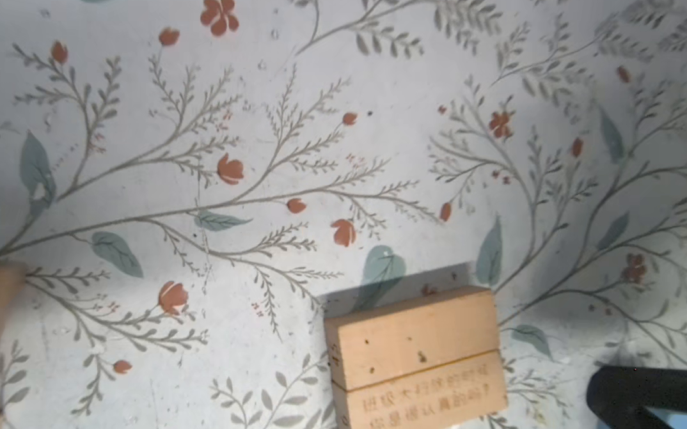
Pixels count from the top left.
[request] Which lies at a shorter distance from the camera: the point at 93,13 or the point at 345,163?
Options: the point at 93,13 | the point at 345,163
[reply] the point at 93,13
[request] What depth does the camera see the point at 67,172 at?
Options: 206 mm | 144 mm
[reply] 144 mm
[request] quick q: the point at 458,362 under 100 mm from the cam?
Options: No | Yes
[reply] No
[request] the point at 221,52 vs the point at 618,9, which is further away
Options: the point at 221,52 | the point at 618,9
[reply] the point at 618,9
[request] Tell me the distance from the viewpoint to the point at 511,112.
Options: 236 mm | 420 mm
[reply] 236 mm
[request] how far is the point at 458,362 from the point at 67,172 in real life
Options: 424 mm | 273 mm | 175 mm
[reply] 175 mm
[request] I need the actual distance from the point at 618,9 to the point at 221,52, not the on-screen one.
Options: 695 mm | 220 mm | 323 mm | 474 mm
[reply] 220 mm
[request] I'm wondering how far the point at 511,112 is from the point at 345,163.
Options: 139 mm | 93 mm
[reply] 93 mm
